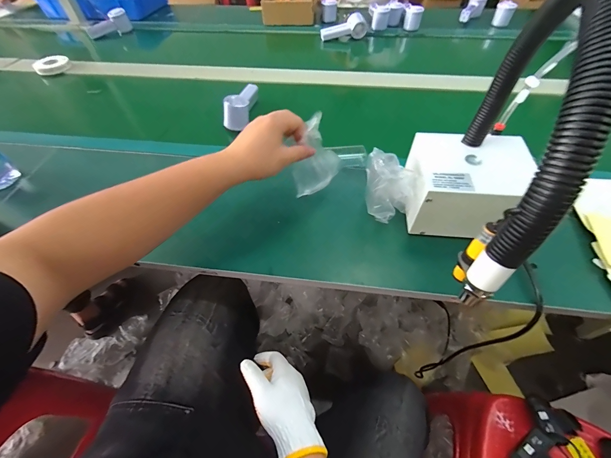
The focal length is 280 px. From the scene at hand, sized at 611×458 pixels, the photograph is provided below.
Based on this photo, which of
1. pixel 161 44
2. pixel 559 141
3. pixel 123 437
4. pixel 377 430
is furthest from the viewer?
pixel 161 44

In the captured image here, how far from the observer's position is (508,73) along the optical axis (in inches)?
13.70

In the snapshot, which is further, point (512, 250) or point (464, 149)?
point (464, 149)

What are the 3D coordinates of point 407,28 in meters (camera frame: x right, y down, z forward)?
(0.354, -0.694, 0.979)

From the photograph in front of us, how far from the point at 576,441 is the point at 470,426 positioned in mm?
172

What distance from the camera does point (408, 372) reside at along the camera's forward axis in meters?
0.964

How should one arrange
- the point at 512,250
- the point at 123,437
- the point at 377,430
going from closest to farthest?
the point at 512,250
the point at 123,437
the point at 377,430

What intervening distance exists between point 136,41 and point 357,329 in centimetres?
143.5

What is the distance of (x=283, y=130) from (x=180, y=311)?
0.356m

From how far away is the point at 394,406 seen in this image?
47.7 centimetres

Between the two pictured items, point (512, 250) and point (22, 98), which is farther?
point (22, 98)

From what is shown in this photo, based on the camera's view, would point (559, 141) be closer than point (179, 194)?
Yes

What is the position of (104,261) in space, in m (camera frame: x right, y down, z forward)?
(-0.239, 0.039, 0.335)

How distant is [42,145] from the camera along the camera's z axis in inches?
24.27

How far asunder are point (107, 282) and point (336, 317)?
3.010ft

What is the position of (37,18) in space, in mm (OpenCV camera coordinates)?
(-1136, -892, 1198)

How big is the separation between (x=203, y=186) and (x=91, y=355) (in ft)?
3.423

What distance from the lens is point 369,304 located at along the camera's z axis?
43.32 inches

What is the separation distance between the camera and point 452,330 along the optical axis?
3.331 feet

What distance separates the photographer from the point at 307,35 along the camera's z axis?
3.556 feet

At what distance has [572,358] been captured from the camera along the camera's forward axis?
3.197ft

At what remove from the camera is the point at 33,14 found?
3.974 feet

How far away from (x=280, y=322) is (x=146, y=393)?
63.8cm
